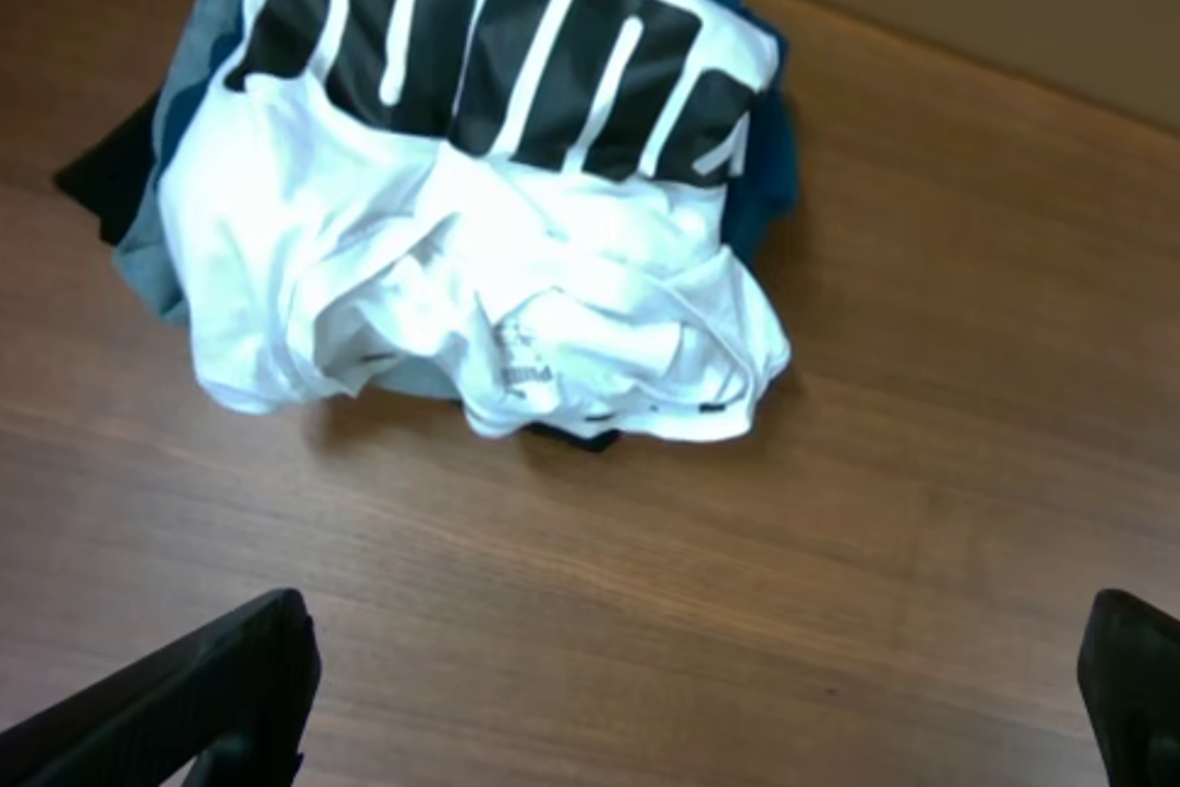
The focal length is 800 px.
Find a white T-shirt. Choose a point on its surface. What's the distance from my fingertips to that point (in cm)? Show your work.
Where the fingertips would meet: pixel (696, 630), depth ≈ 9.5 cm
White T-shirt: pixel (462, 223), depth ≈ 30.0 cm
Ahead = object depth − fingertip depth = 30.0 − 9.5 = 20.5 cm
Right of the fingertips ≈ -9.1 cm
Down from the fingertips ≈ -8.1 cm
Total distance = √(ahead² + right² + down²) = √(20.5² + (-9.1)² + (-8.1)²) = 23.8 cm
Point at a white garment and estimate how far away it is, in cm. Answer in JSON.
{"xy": [375, 248], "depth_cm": 28.2}
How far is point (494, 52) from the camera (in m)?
0.29
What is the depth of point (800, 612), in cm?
38.9
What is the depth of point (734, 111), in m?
0.31
